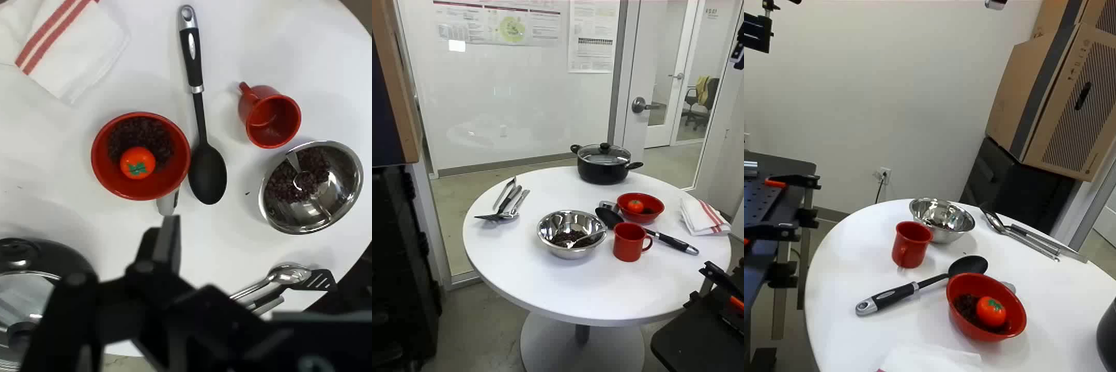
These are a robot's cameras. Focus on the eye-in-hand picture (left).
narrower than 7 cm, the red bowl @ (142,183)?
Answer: Nope.
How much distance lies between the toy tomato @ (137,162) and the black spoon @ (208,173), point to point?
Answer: Roughly 12.8 cm.
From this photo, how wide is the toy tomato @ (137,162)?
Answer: Roughly 6.1 cm.
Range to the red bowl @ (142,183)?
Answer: Roughly 67.4 cm.
